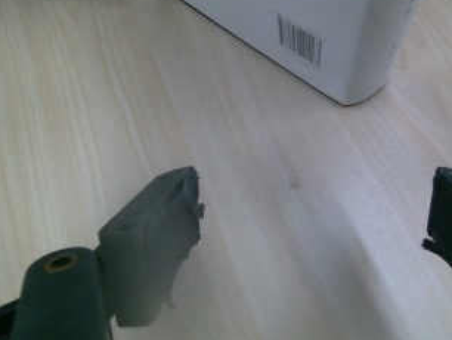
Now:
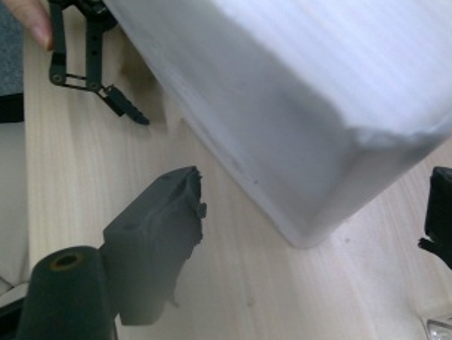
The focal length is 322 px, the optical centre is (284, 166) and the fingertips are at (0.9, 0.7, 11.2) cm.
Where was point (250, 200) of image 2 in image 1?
[269, 62]
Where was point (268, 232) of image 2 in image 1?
[300, 94]
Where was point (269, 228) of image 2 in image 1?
[301, 88]
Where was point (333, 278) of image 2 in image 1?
[402, 135]
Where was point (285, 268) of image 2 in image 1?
[335, 133]
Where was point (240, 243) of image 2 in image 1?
[265, 113]
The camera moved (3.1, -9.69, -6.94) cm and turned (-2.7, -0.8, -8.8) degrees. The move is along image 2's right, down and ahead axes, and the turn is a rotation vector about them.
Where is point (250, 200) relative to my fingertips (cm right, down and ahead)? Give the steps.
Same point in image 1: (269, 62)
Lens distortion: small
Without the rotation = (269, 62) rotated by (2.7, 0.8, 8.8) degrees = (291, 44)
Parallax in y = 44 - 200 = -156 px
Pixels from centre = 44 - 166 = -122 px
Depth = (focal length · move down - pixels from centre · move ahead) / parallax = (322 · (-9.69) - (-122) · (-6.94)) / (-156) = (-3120.18 - 846.68) / (-156) = -3966.86 / (-156) = 25.4 cm
Right of the camera = (x - centre x) · depth / focal length = (250 - 284) · 25.4 / 322 = -2.7 cm
Down from the camera = (y - centre y) · depth / focal length = (200 - 166) · 25.4 / 322 = 2.7 cm
From the fingertips = (right, down, depth) - fingertips = (-2.7, 2.7, 25.4) - (0.9, 0.7, 11.2) = (-3.6, 2.0, 14.2) cm
Between the fingers? no
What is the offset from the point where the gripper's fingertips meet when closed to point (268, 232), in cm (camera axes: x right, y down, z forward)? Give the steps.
Same point in image 1: (300, 94)
Lens distortion: small
Without the rotation = (300, 94) rotated by (2.7, 0.8, 8.8) degrees = (317, 82)
Parallax in y = 82 - 232 = -150 px
Pixels from centre = 82 - 166 = -84 px
Depth = (focal length · move down - pixels from centre · move ahead) / parallax = (322 · (-9.69) - (-84) · (-6.94)) / (-150) = (-3120.18 - 582.96) / (-150) = -3703.14 / (-150) = 24.7 cm
Right of the camera = (x - centre x) · depth / focal length = (268 - 284) · 24.7 / 322 = -1.2 cm
Down from the camera = (y - centre y) · depth / focal length = (232 - 166) · 24.7 / 322 = 5.1 cm
From the fingertips = (right, down, depth) - fingertips = (-1.2, 5.1, 24.7) - (0.9, 0.7, 11.2) = (-2.1, 4.4, 13.5) cm
Between the fingers? no
